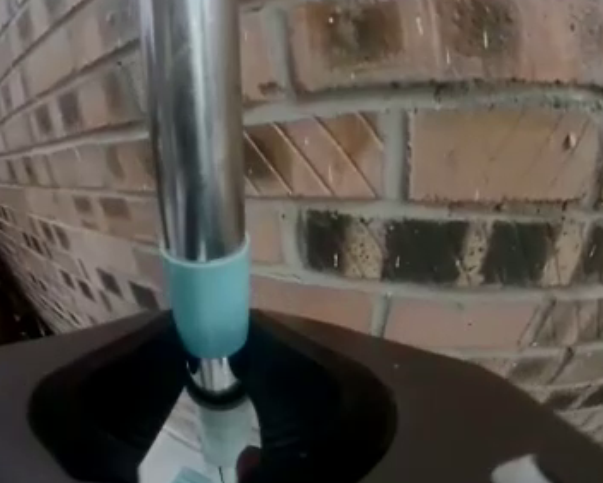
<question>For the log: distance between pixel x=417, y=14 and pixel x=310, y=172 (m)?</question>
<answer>about 0.101 m</answer>
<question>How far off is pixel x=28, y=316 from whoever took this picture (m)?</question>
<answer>about 0.791 m</answer>
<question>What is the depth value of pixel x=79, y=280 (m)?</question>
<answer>about 0.364 m</answer>
